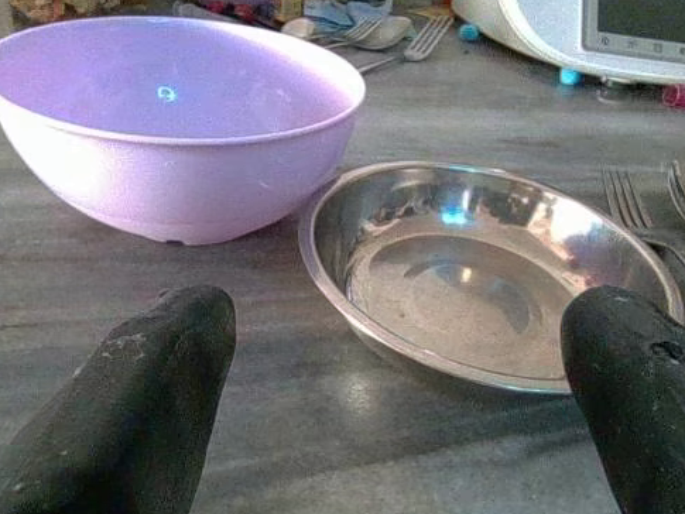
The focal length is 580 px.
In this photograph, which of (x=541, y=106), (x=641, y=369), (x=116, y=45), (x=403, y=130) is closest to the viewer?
(x=641, y=369)

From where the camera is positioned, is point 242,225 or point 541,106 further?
point 541,106

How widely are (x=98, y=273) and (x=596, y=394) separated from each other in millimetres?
182

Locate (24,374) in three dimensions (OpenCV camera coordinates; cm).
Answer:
(-9.5, 3.5, 17.1)

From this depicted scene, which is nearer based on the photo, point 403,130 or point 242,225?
point 242,225

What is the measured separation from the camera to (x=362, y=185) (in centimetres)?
23.7

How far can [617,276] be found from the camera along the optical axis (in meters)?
0.22

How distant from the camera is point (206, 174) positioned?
181mm

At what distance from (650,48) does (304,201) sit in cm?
41.6

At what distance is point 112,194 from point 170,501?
0.14 meters

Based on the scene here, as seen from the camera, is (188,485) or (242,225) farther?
(242,225)

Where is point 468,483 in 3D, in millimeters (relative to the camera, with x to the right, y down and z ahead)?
(36, 64, 158)

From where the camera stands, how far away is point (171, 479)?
72 mm

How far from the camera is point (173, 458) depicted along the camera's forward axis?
0.07m

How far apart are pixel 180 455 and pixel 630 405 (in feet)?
0.20

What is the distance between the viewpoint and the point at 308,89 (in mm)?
262

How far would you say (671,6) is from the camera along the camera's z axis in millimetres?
494

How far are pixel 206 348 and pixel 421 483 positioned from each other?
0.10 metres

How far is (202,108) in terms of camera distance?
27.5cm

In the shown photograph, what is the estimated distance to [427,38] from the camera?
55.1cm

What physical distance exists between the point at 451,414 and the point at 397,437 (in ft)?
0.07

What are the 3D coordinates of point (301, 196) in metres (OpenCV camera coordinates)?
(-0.015, -0.022, 0.215)

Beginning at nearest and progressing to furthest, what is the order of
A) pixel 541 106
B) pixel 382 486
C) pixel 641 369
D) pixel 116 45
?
1. pixel 641 369
2. pixel 382 486
3. pixel 116 45
4. pixel 541 106
